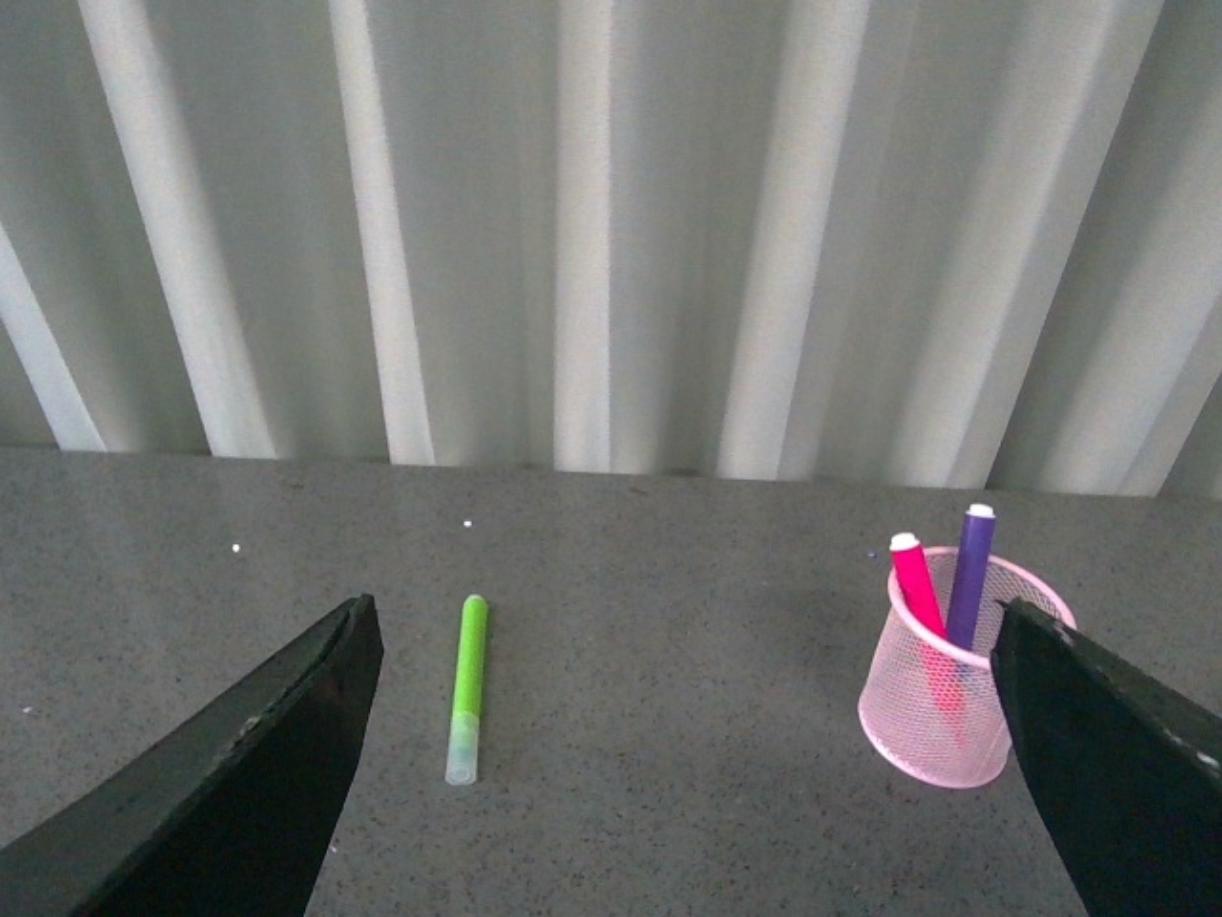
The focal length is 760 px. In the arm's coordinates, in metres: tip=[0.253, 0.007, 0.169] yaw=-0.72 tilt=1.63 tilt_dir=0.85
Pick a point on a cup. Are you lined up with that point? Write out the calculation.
Cup: pixel (936, 717)
Going straight down, the gripper lands: below the picture
Offset right in the picture ≈ 0.164 m
Offset up in the picture ≈ 0.208 m
Picture right, in the arm's axes = (cos(yaw), sin(yaw)) = (cos(-0.72), sin(-0.72)) = (0.752, -0.659)
Picture up, in the arm's axes = (-sin(yaw), cos(yaw)) = (0.659, 0.752)
Move = offset right × picture right + offset up × picture up = 0.164 × (0.752, -0.659) + 0.208 × (0.659, 0.752) = (0.260, 0.048) m
Goal = tip + move = (0.253, 0.007) + (0.260, 0.048) = (0.513, 0.055) m
Length of the move = √(0.260² + 0.048²) = 0.264 m
Lined up (within 0.02 m)? 0.264 ≥ 0.02, so no
